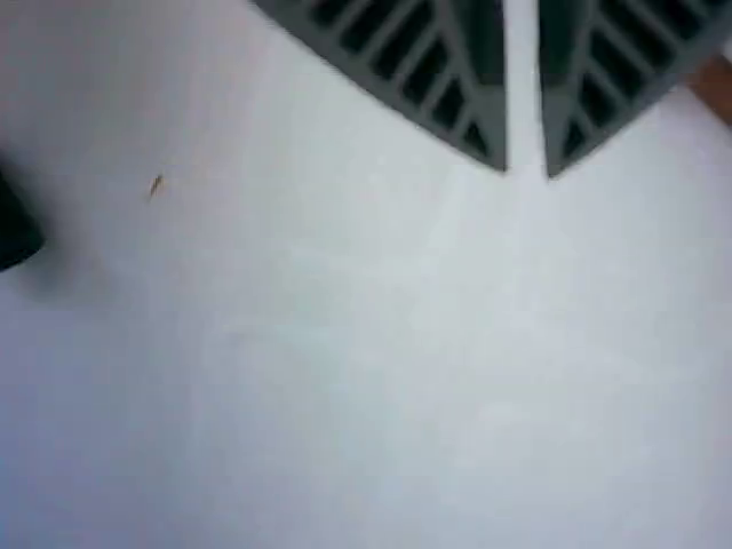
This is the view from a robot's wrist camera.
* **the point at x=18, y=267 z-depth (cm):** 22.8
